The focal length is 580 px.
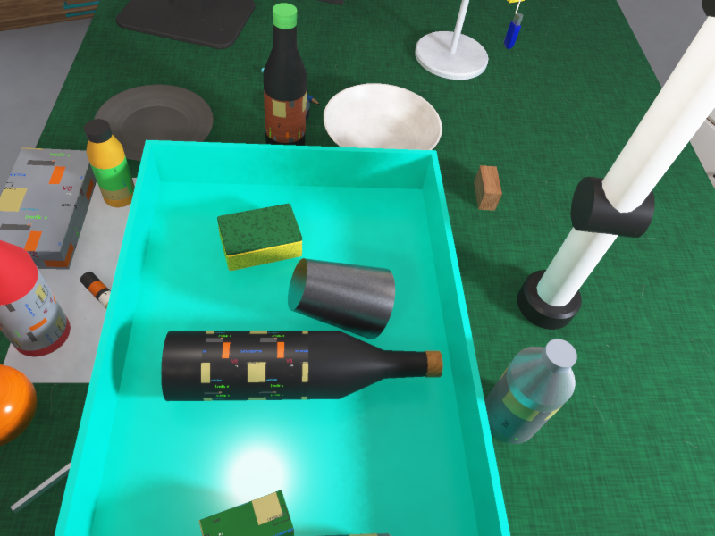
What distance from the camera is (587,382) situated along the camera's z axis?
714 mm

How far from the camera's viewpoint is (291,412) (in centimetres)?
65.2

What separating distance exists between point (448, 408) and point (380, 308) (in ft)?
0.47

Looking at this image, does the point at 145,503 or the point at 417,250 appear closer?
the point at 145,503

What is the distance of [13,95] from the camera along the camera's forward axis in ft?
6.44

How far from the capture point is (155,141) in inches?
30.69

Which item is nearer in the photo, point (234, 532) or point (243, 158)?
point (234, 532)

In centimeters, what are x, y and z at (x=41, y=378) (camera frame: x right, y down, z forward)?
(-35.5, 12.4, 65.0)

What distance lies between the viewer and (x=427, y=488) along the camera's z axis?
2.026ft

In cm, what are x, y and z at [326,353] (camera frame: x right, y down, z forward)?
(-3.3, 9.1, 61.5)

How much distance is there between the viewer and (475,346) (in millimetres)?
729

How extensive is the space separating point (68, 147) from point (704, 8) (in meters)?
0.81

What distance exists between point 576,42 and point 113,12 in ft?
2.95

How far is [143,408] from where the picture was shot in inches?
25.11

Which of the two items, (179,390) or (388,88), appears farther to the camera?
(388,88)

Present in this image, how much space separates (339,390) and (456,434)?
14.8 centimetres

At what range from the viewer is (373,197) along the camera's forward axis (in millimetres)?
856

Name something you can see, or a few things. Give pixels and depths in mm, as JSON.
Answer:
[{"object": "cup", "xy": [343, 295], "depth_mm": 643}, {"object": "bottle", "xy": [284, 82], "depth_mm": 770}]
